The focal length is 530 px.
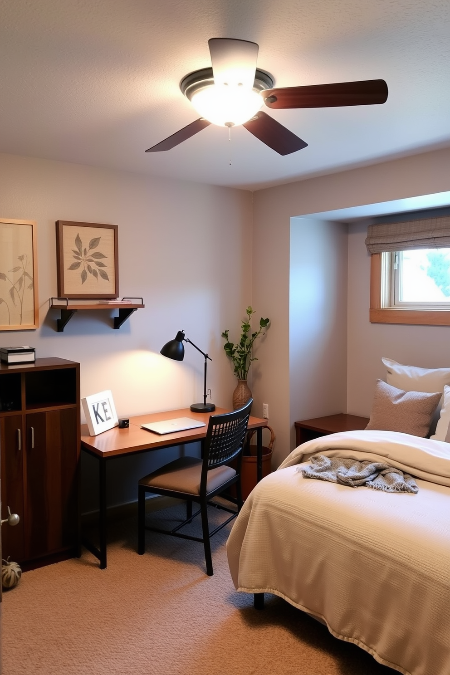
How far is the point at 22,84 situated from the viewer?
2.07 metres

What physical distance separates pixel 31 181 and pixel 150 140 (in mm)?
852

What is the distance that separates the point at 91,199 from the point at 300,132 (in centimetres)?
147

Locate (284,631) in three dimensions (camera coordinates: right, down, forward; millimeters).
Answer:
(271, 1337, 2416)

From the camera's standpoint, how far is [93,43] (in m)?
1.76

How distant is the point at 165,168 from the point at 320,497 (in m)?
2.27

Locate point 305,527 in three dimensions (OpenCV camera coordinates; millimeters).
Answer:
(345, 810, 2268)

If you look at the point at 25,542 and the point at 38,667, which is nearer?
the point at 38,667

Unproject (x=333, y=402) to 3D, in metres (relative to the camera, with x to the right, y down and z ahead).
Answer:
(0.86, 0.52, 4.25)

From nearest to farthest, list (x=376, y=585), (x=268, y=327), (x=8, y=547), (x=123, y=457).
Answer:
(x=376, y=585) < (x=8, y=547) < (x=123, y=457) < (x=268, y=327)

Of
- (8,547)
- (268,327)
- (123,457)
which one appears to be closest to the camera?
(8,547)

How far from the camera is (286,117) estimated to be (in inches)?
95.1

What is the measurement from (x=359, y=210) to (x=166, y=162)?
1339mm

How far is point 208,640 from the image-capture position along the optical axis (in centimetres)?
236

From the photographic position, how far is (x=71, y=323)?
11.1 feet

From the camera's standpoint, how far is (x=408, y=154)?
3.10 m

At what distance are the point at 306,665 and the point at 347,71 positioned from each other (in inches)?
92.9

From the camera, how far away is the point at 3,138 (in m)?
2.79

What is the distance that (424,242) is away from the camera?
12.0 feet

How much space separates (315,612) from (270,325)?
2.22 meters

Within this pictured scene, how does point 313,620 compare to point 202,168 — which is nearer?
point 313,620

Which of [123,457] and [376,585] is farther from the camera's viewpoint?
[123,457]

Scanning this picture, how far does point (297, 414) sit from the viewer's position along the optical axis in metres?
4.01
